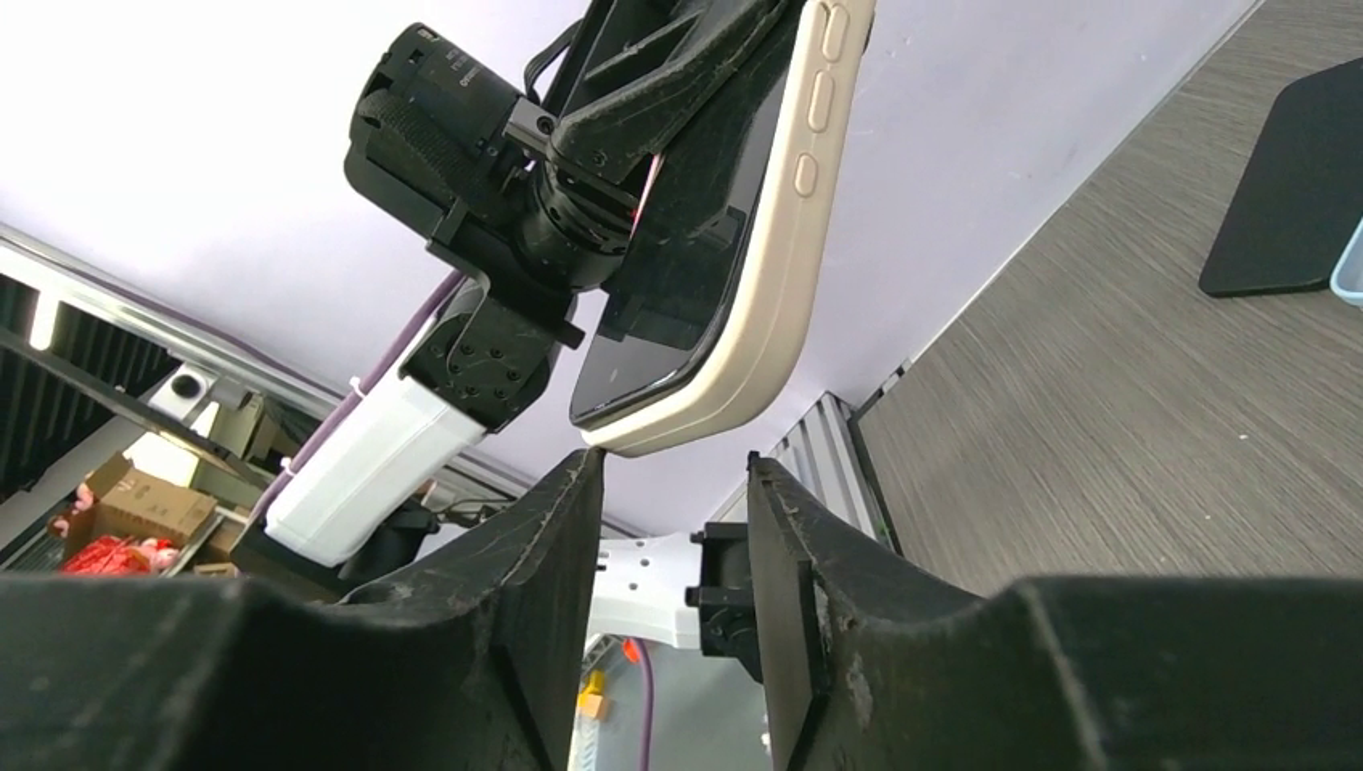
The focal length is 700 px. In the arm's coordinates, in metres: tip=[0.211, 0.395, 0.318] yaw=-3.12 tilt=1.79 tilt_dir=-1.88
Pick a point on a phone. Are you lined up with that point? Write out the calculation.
Phone: at (693, 354)
Where the gripper would land if lowered straight down: (671, 466)
Offset right in the picture: about 0.037 m
Offset up in the picture: about -0.034 m (as if seen from straight overhead; perspective puts the point's pixel above the landing spot)
Picture right, in the arm's axes = (cos(yaw), sin(yaw)) = (cos(-3.12), sin(-3.12)) = (-1.000, -0.022)
Picture up, in the arm's axes = (-sin(yaw), cos(yaw)) = (0.022, -1.000)
Move = offset right * picture right + offset up * picture up = 0.037 * (-1.000, -0.022) + (-0.034) * (0.022, -1.000) = (-0.038, 0.033) m
Goal = tip + move = (0.211, 0.395) + (-0.038, 0.033) = (0.173, 0.428) m
Distance to move = sqrt((-0.038)^2 + 0.033^2) = 0.050 m
Lined up (within 0.02 m)? 0.050 >= 0.02, so no
